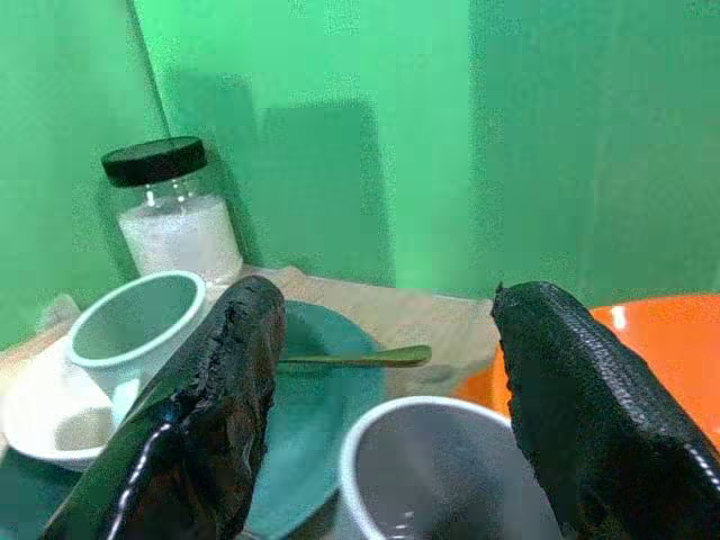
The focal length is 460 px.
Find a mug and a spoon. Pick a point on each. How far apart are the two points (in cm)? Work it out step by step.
Mug: at (133, 329), depth ≈ 29.4 cm
Spoon: at (408, 357), depth ≈ 31.7 cm
Offset across the image ≈ 18.2 cm
Depth offset = 31.7 - 29.4 = 2.3 cm
Total distance = sqrt(offset across the image^2 + depth offset^2) = sqrt(18.2^2 + 2.3^2) = 18.3 cm
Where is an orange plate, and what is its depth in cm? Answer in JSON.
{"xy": [673, 331], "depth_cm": 24.7}
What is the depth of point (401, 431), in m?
0.180
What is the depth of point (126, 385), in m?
0.238
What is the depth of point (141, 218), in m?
0.417
